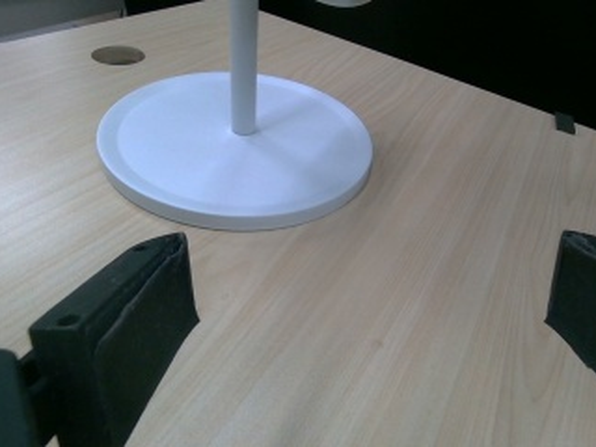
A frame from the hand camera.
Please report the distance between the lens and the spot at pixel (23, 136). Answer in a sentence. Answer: From the lens, the spot at pixel (23, 136) is about 31.0 centimetres away.
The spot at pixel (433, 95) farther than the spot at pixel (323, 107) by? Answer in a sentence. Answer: Taking the spot at pixel (323, 107) as the reference, the spot at pixel (433, 95) is farther away by 7.5 centimetres.
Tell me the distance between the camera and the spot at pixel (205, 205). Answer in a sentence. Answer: Relative to the camera, the spot at pixel (205, 205) sits at a depth of 25.7 centimetres.
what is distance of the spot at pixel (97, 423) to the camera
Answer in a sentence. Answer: The spot at pixel (97, 423) is at a depth of 6.7 centimetres.
